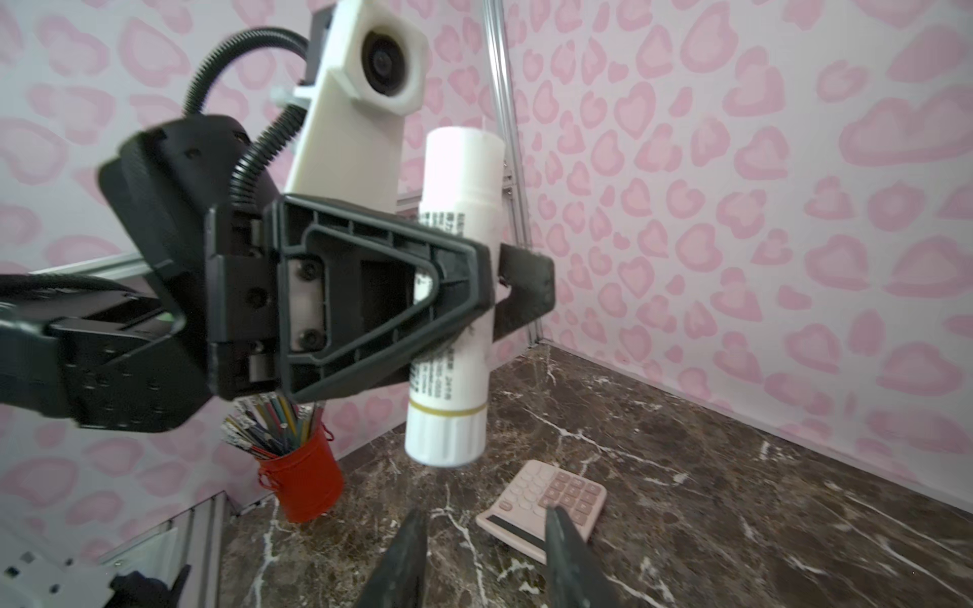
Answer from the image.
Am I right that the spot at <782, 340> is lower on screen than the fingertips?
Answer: no
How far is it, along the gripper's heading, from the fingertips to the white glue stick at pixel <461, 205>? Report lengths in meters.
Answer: roughly 0.033m
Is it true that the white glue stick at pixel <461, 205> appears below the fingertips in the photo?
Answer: no
